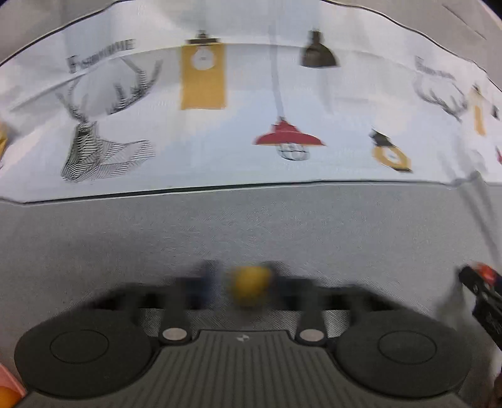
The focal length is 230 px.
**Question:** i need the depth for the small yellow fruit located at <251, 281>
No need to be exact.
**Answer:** 16 centimeters

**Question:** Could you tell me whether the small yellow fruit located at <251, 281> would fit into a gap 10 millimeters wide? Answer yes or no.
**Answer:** no

